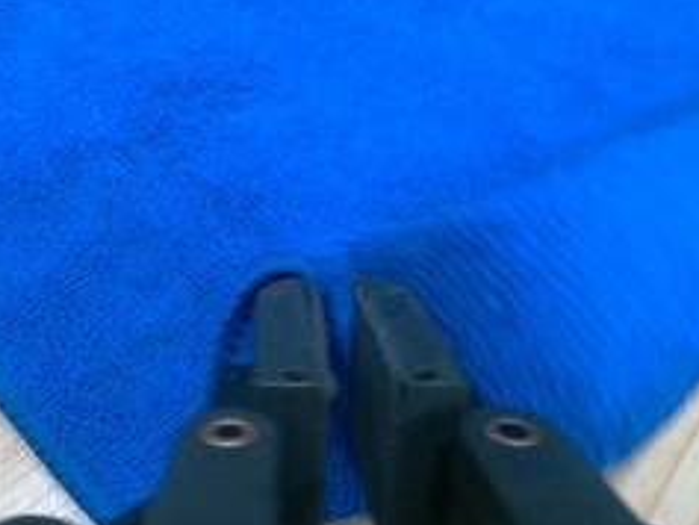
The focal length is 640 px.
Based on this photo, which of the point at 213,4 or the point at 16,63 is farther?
the point at 213,4

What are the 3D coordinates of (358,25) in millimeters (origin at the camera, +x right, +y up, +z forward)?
(2, 63, 176)

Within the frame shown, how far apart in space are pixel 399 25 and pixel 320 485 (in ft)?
0.45

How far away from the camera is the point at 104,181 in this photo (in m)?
0.14

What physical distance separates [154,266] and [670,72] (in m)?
0.14

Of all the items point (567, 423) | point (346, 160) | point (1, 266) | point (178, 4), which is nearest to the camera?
point (567, 423)

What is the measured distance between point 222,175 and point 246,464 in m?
0.09

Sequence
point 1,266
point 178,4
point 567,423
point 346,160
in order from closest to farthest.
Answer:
point 567,423 → point 1,266 → point 346,160 → point 178,4

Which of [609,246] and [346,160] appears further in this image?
[346,160]

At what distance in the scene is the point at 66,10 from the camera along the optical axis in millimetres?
165

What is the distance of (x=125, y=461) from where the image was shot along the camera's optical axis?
10.9 cm

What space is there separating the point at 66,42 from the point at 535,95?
0.394 feet

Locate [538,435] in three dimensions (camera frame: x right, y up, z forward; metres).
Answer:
(0.020, -0.019, 0.071)

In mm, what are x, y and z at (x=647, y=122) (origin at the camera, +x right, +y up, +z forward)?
(71, 33, 166)

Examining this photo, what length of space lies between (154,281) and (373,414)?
63 millimetres

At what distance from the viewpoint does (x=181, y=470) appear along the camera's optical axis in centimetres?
6.2

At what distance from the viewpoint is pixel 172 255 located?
0.433 ft

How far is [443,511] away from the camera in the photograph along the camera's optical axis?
0.08 meters

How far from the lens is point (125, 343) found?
0.395ft

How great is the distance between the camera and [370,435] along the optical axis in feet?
0.28

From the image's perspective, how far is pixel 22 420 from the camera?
0.11 metres

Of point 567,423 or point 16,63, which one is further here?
point 16,63

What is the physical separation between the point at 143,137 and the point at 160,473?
0.08m
